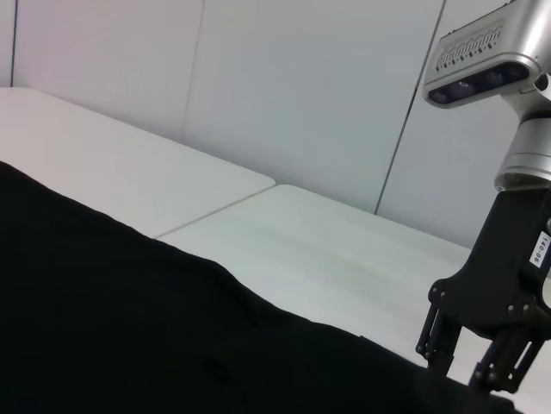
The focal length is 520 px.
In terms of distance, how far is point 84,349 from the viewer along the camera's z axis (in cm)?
38.1

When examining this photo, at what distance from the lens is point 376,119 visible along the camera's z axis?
822mm

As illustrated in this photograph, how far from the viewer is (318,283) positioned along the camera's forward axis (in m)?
0.572

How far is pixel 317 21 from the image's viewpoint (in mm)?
818

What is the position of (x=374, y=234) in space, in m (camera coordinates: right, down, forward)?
(0.152, 0.035, 0.758)

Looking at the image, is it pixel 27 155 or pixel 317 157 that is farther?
pixel 317 157

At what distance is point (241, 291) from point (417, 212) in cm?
43.8

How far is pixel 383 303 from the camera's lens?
1.851 ft

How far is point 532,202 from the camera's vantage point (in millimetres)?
347

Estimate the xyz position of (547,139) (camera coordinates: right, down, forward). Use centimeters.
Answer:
(18.5, -4.7, 35.3)

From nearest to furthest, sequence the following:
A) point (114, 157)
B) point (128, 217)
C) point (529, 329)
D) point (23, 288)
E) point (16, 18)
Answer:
point (529, 329)
point (23, 288)
point (128, 217)
point (114, 157)
point (16, 18)

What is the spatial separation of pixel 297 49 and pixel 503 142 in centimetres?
34.1

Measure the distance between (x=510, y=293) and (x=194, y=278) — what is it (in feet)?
0.925

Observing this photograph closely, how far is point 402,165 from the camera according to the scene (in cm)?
82.5

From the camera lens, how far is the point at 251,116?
89.9cm

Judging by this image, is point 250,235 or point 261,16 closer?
point 250,235

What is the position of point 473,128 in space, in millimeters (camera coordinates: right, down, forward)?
(299, -119, 773)

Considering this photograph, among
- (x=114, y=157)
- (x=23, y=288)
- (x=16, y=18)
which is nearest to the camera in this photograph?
(x=23, y=288)

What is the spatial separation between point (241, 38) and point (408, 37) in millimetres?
269

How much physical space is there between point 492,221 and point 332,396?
0.169 meters

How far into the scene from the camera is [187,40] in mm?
908

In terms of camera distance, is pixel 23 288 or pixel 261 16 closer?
pixel 23 288

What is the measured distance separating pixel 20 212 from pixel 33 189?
6.4cm
